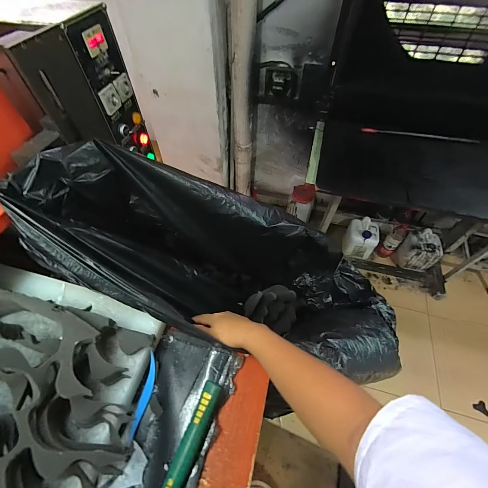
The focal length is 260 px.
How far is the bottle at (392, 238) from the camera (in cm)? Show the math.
Edges: (405, 224), (379, 256)
True span ≈ 27.1 cm
Span in the image = √((405 − 379)² + (256 − 224)²) = 41 px
Distance from the camera = focal length × true span / span in the image = 260 × 27.1 / 41 = 171.9 cm
